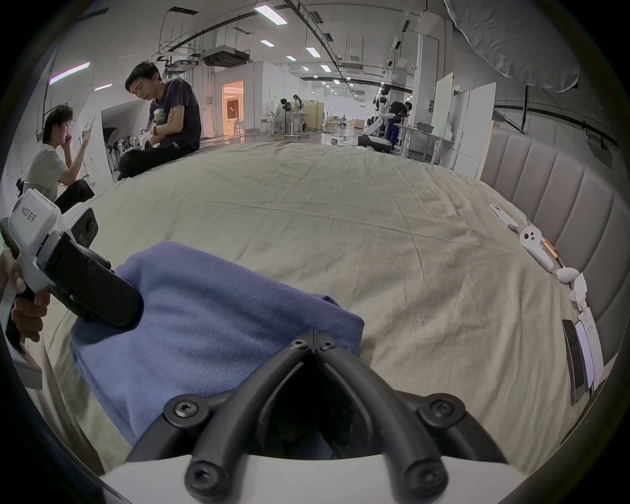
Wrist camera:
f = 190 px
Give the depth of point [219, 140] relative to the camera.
485.8 centimetres
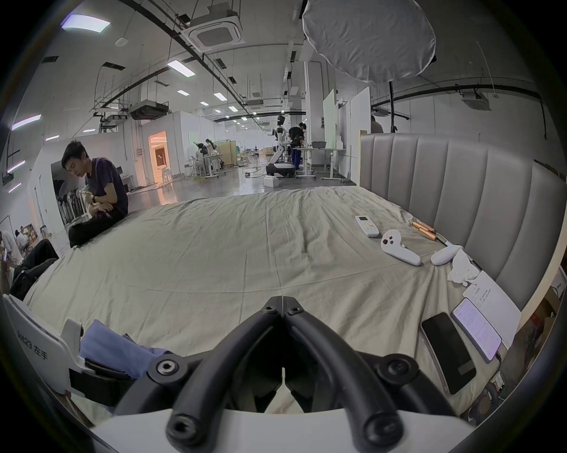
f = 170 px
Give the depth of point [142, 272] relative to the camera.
35.5 centimetres
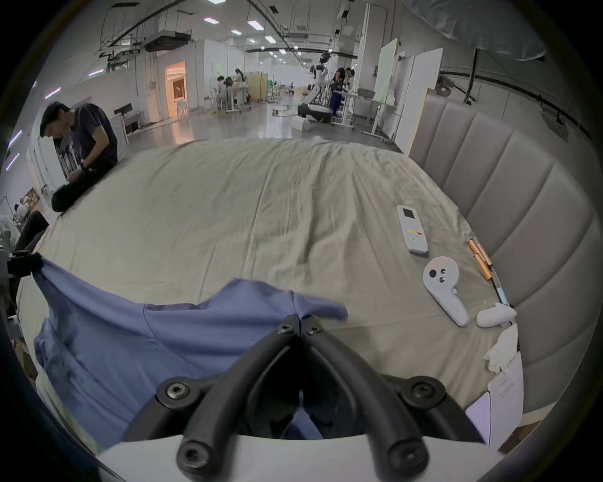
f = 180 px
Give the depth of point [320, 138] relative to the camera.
234.6 centimetres
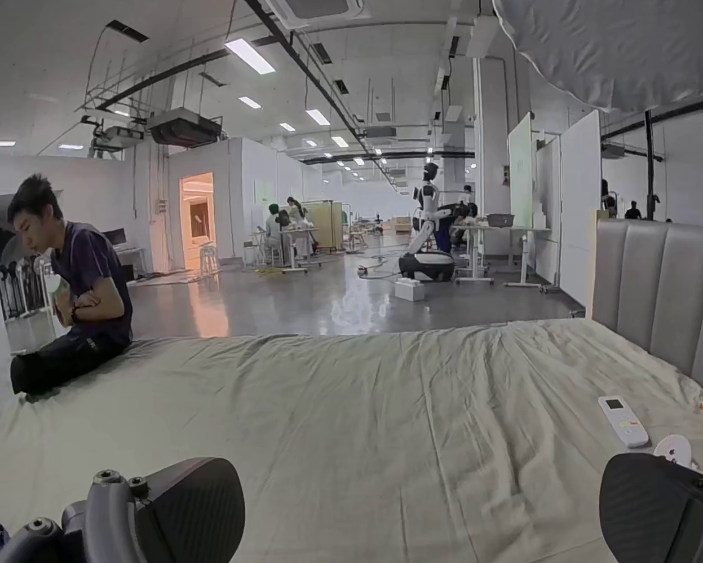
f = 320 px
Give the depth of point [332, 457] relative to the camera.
45.2 centimetres
